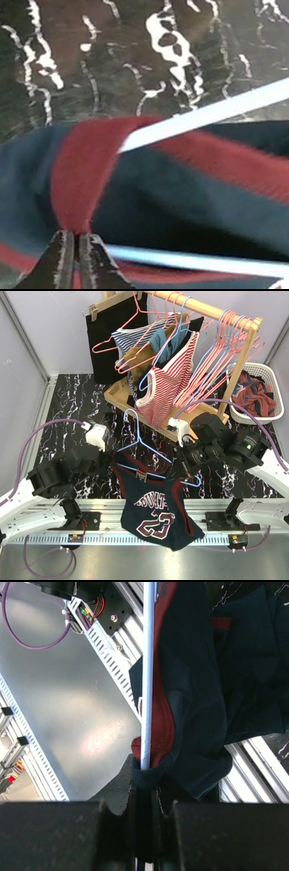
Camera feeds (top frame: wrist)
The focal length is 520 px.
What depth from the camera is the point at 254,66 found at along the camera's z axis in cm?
41.5

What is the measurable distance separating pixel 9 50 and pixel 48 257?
0.267 meters

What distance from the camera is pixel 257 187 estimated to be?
16.3cm

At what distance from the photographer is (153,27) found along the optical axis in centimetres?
39.7

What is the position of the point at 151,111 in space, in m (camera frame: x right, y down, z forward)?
(0.004, -0.023, 0.386)

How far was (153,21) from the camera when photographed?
39.7 cm

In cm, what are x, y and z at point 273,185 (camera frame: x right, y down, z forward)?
(3.9, 1.3, 16.3)

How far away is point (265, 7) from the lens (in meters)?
0.427

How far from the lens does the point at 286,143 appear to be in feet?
1.331

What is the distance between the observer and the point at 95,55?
38.0cm

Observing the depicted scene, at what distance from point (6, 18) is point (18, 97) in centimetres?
5.8

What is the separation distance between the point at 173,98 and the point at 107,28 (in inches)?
2.75

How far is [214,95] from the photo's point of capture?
0.401 metres

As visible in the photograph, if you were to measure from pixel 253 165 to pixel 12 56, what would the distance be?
0.800 feet

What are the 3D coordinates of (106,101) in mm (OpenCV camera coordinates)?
(-28, -31, 376)

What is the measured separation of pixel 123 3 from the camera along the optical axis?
1.291 feet
